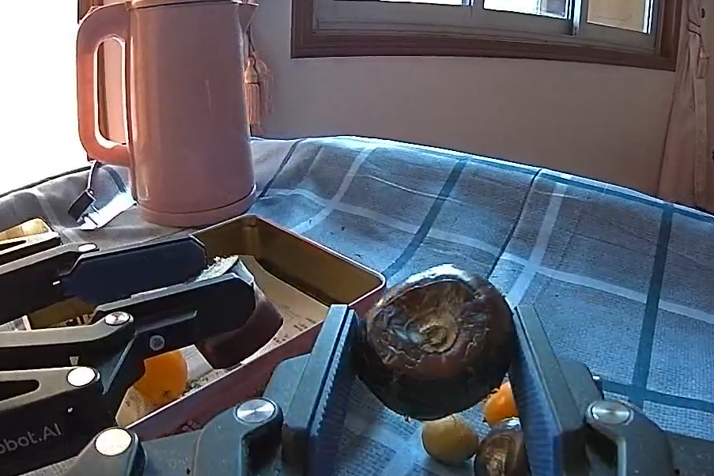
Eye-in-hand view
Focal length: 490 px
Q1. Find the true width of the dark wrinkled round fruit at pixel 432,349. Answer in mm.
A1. Approximately 37mm.

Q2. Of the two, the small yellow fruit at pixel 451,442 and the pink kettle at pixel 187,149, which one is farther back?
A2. The pink kettle, I'd say.

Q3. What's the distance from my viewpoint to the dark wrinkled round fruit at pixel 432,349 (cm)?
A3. It's 10.2cm away.

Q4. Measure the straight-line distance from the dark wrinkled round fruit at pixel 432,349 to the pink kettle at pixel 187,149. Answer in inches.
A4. ~16.2in

